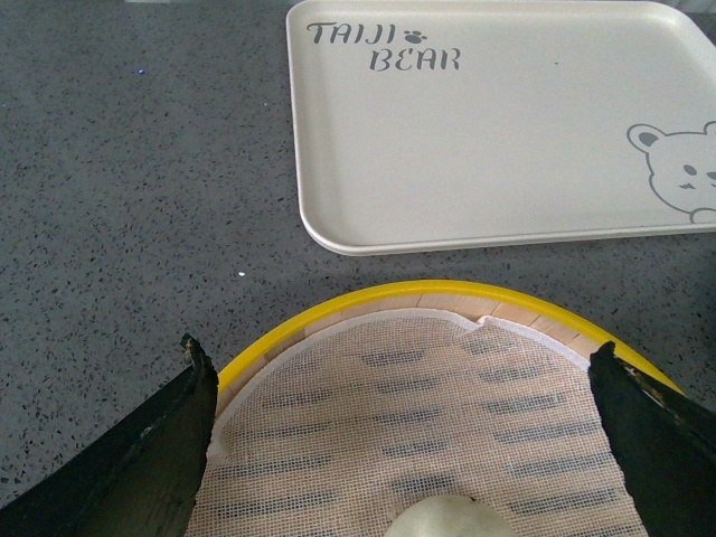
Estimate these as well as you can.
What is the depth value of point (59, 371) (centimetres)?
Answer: 22.1 cm from the camera.
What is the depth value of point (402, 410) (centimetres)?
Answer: 19.6 cm from the camera.
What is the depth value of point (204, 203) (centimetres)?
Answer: 28.3 cm from the camera.
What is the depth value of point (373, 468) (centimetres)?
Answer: 18.3 cm from the camera.
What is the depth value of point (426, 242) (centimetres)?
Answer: 26.4 cm from the camera.
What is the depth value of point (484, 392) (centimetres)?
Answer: 20.4 cm from the camera.
